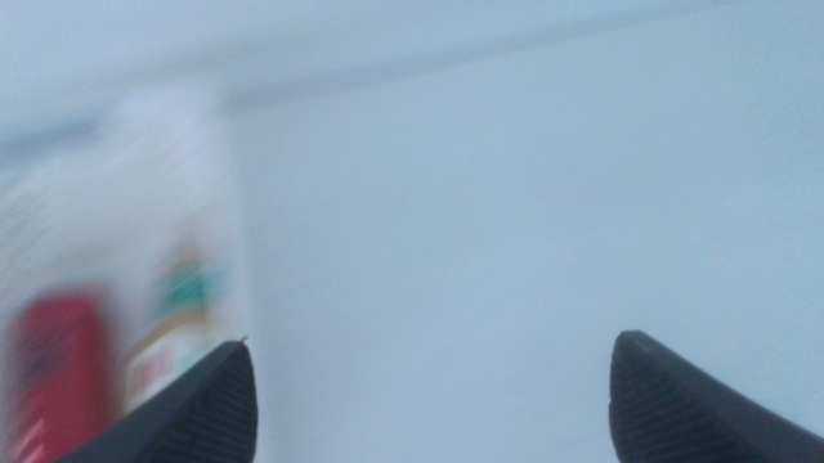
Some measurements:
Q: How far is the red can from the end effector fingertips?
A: Around 14.4 inches
